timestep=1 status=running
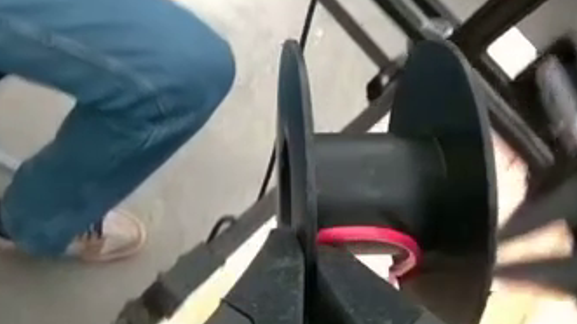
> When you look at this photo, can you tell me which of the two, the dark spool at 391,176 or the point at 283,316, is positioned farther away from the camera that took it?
The dark spool at 391,176 is further away.
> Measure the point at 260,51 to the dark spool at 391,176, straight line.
It's about 1.494m.
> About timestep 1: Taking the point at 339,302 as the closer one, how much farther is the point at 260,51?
Close to 1.509m.
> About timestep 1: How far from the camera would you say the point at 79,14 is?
Roughly 0.639m from the viewpoint.
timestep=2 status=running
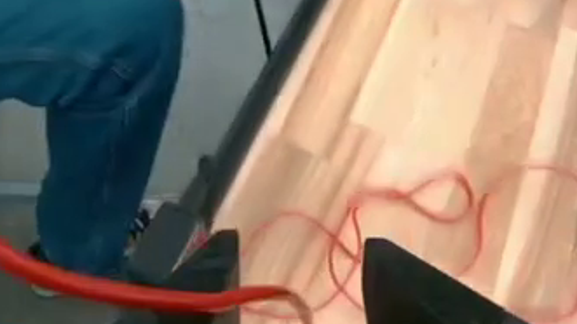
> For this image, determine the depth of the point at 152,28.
0.580m, roughly.
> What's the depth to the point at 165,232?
0.300m or so.
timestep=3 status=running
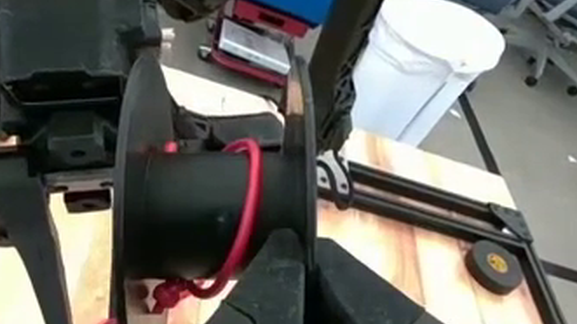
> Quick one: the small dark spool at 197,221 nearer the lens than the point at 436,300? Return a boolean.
true
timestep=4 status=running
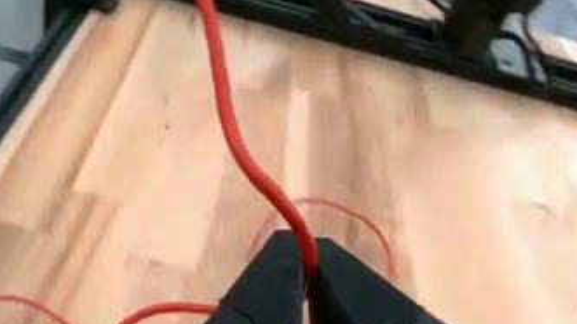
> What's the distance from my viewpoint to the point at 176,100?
Somewhere near 0.423m.
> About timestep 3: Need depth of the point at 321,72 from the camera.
It's about 0.622m away.
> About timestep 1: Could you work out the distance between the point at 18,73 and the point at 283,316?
roughly 0.702m
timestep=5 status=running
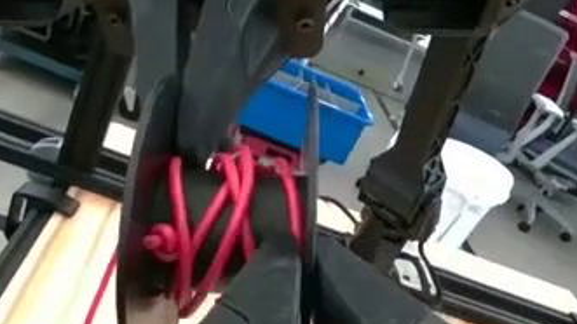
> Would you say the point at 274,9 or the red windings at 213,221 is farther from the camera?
That's the point at 274,9.
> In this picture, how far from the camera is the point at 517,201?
The point at 517,201 sits about 3.676m away.
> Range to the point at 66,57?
Looks like 2.433m.
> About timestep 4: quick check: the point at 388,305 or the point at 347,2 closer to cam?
The point at 388,305 sits closer.
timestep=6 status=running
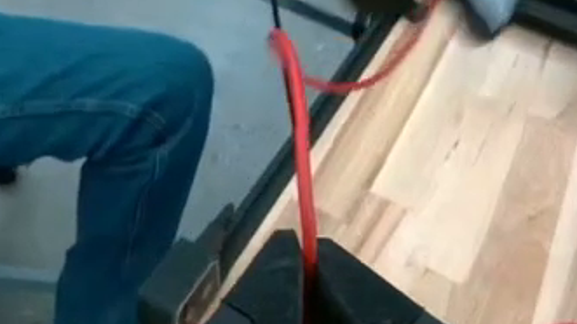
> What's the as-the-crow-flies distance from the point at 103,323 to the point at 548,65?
0.680m or so.
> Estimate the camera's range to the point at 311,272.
Around 0.090m.
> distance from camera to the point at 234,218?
It's roughly 0.383m from the lens.
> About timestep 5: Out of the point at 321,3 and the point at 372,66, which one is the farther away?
Farther: the point at 372,66
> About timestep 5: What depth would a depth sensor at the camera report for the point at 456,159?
The camera is 1.869m from the point at 456,159.
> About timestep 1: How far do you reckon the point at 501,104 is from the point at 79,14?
Best guess: 0.504m.
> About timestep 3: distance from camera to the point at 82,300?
0.516m.
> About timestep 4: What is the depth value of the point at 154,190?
It's about 0.349m away.
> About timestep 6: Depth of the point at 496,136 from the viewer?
0.471m, roughly.
